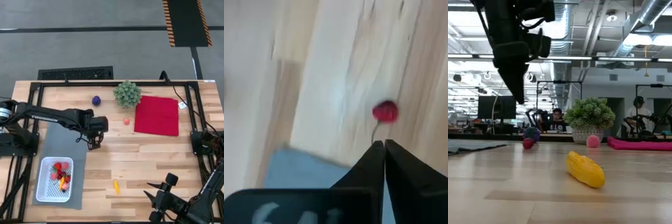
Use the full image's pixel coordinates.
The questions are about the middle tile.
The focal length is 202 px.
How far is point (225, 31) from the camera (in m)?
0.214
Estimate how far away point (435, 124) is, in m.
0.190
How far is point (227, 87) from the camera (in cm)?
21.8
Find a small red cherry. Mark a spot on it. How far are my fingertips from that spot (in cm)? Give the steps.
Where the fingertips would meet: at (382, 149), depth ≈ 11.0 cm
Small red cherry: at (384, 112), depth ≈ 19.3 cm
Ahead = object depth − fingertip depth = 19.3 − 11.0 = 8.3 cm
Right of the fingertips ≈ 1.0 cm
Down from the fingertips ≈ -2.1 cm
Total distance = √(ahead² + right² + down²) = √(8.3² + 1.0² + (-2.1)²) = 8.6 cm
